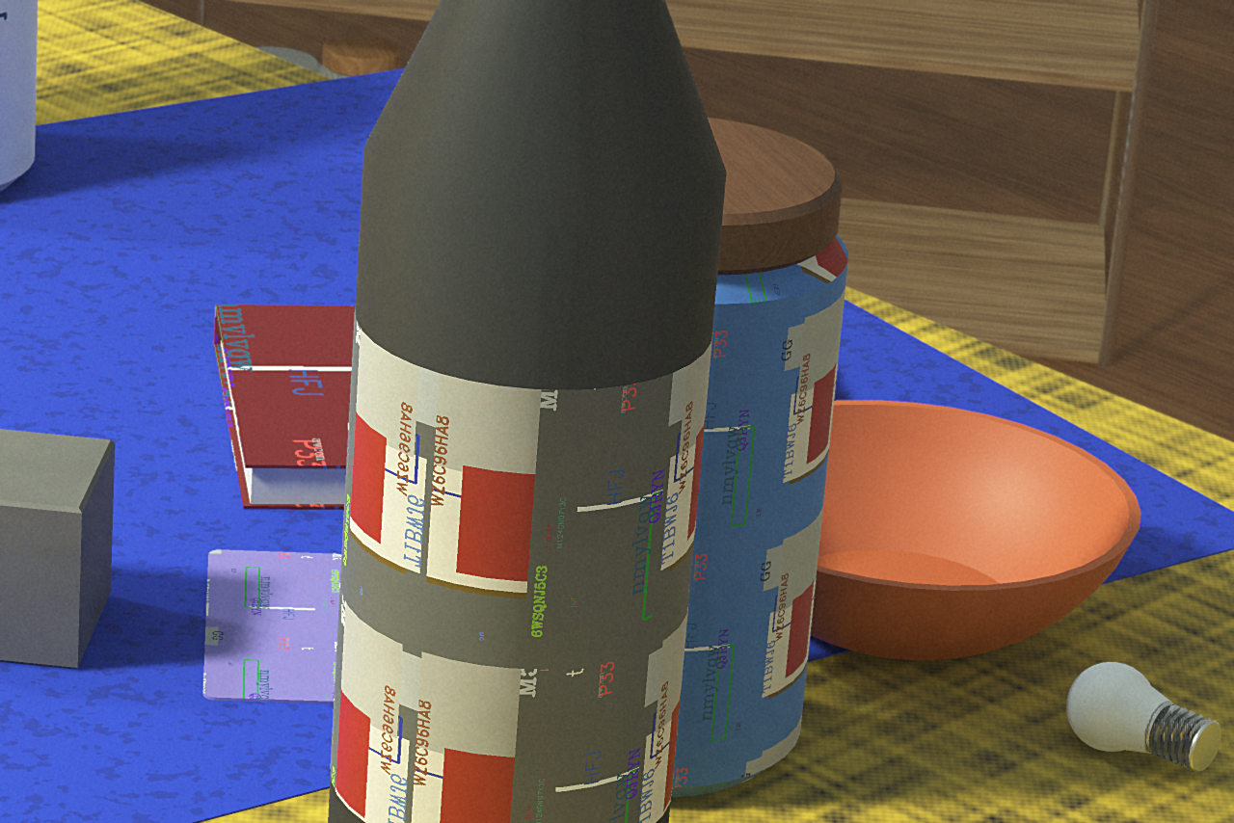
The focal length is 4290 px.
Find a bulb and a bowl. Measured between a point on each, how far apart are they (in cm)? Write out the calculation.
Bulb: at (1138, 718), depth ~ 106.1 cm
Bowl: at (958, 530), depth ~ 116.8 cm
Offset across the image ~ 5.6 cm
Depth offset = 116.8 - 106.1 = 10.7 cm
Straight-line distance = sqrt(offset across the image**2 + depth offset**2) = sqrt(5.6**2 + 10.7**2) = 12.1 cm
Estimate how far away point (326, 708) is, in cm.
106.5
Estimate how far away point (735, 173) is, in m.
1.00
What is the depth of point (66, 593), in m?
1.06
